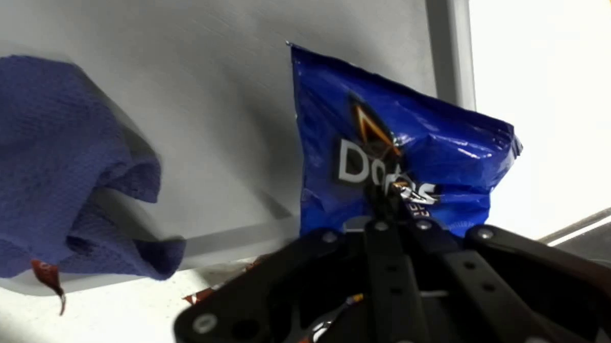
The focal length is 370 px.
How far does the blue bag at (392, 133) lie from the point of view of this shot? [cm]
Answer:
15.1
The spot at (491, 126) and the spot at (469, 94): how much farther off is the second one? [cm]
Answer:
8.0
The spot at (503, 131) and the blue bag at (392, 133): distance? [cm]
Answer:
4.6
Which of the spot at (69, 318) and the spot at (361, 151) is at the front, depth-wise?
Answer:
spot at (361, 151)
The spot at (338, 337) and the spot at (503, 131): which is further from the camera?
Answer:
spot at (503, 131)
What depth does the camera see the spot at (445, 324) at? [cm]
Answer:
8.5
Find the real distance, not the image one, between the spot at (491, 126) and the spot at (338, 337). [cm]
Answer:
11.2
